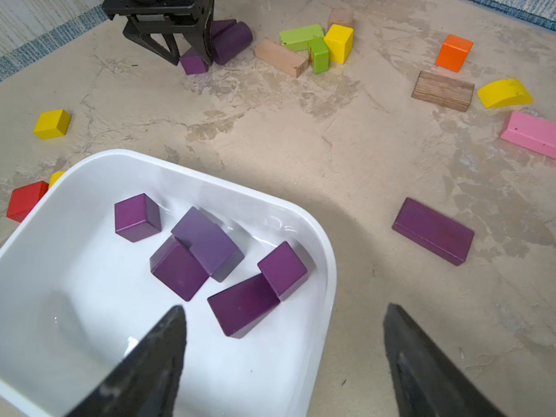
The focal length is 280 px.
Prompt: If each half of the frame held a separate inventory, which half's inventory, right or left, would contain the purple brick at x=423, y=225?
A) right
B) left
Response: A

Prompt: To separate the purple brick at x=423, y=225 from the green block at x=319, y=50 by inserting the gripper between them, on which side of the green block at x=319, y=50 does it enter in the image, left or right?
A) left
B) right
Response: B

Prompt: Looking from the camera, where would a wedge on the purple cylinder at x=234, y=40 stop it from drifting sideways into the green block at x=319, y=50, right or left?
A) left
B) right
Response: B

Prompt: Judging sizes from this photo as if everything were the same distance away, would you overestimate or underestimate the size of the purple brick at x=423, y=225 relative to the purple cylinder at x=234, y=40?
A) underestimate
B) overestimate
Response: B

